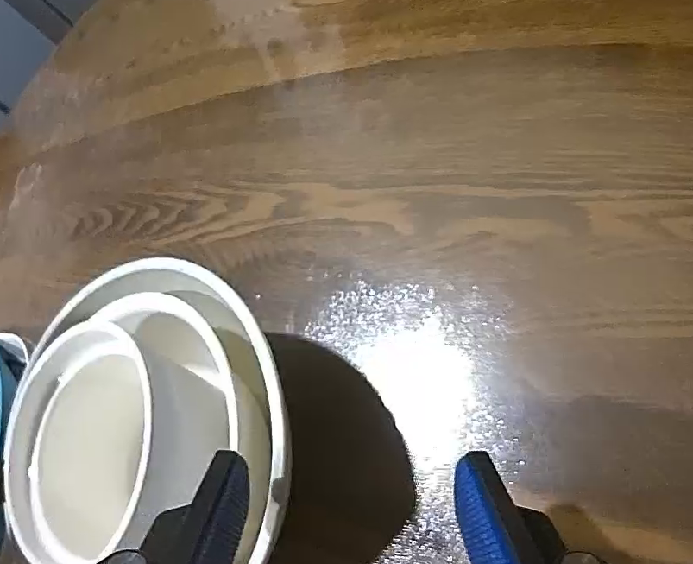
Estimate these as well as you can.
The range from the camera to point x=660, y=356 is 6in.
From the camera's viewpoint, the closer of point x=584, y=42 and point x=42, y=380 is point x=42, y=380.
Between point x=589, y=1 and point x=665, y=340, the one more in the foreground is point x=665, y=340.
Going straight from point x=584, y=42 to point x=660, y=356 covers 6in.
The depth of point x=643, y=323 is 6in.
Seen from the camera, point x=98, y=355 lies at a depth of 6in.
